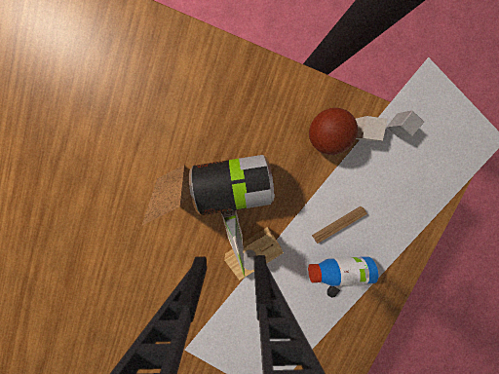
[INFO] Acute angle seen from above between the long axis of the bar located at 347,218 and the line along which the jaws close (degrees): 31
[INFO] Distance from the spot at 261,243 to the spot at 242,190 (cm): 11.4
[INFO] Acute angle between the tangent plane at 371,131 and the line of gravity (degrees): 90
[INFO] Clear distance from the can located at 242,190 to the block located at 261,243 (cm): 5.2
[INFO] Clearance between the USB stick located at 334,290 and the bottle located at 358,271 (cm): 1.1
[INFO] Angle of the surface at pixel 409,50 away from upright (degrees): 90
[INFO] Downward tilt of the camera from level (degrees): 79
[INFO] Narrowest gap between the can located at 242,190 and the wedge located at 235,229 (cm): 1.0
